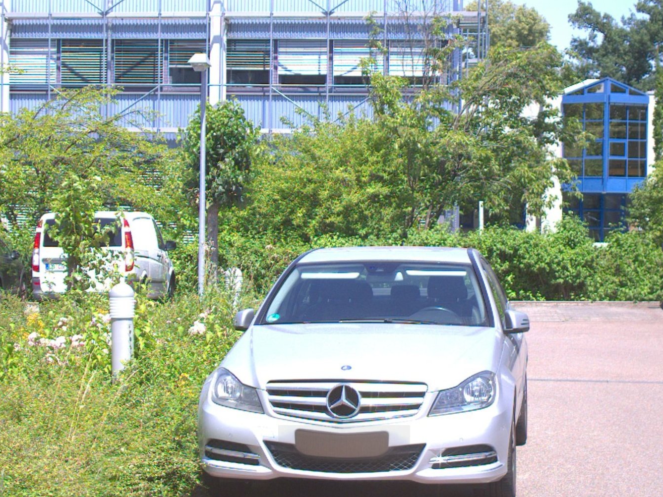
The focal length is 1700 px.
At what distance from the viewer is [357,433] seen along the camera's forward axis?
8.97 meters

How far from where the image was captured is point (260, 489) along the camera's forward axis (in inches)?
379

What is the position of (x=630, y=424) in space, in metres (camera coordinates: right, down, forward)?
(2.45, 1.44, 14.01)

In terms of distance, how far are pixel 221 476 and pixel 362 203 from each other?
82.1 feet

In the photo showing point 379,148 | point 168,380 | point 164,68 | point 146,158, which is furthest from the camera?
point 164,68

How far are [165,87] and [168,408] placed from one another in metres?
37.0

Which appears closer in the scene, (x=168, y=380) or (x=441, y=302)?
(x=441, y=302)

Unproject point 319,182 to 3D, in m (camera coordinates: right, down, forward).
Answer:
(-0.25, -1.37, 35.43)

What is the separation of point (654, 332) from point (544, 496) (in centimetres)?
1606

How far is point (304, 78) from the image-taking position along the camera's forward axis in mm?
48661

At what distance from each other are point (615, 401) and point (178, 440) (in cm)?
697

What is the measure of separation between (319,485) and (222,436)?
606 mm

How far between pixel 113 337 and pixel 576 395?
4.85m

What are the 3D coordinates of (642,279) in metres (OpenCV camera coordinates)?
(6.15, 0.62, 33.83)

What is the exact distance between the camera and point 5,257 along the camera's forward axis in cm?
3053

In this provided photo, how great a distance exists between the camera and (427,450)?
8950 mm

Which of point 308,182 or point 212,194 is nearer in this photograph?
point 212,194

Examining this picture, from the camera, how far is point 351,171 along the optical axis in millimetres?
34783

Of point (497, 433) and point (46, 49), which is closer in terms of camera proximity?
point (497, 433)

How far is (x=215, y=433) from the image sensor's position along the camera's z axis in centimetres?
929

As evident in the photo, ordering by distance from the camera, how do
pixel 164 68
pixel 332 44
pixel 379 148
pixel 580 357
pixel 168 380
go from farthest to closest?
pixel 164 68 → pixel 332 44 → pixel 379 148 → pixel 580 357 → pixel 168 380

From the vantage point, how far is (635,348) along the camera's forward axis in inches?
912

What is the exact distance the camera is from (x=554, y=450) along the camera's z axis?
40.0 ft
